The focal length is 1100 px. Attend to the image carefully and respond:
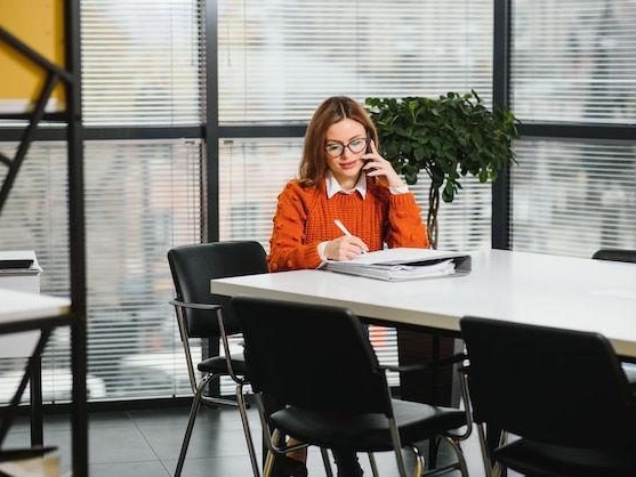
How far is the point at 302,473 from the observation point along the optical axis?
3.62 m

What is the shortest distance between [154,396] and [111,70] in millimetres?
1551

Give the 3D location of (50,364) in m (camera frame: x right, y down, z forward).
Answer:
(-1.23, 0.58, 5.06)

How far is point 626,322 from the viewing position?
267cm

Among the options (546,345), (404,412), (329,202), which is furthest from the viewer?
(329,202)

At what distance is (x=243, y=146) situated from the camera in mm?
5303

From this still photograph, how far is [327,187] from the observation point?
3877 mm

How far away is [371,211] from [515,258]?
1.77ft

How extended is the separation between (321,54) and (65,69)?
3.91m

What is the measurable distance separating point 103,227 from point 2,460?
3584mm

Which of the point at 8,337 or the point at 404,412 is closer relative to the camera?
the point at 404,412

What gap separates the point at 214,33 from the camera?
514 centimetres

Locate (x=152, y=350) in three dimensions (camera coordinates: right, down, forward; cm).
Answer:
(-79, 53, 524)

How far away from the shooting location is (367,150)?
13.1 ft

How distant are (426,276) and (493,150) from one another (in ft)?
5.08

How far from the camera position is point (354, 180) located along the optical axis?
12.9ft

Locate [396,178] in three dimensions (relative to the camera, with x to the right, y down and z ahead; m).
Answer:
(0.28, -0.21, 3.93)

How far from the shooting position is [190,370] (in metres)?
3.80

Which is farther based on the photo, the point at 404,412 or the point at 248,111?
the point at 248,111

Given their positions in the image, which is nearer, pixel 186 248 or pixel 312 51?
pixel 186 248

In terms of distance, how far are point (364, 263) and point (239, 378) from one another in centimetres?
62

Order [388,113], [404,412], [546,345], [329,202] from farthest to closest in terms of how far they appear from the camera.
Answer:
[388,113] → [329,202] → [404,412] → [546,345]

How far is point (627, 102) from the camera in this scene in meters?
4.97
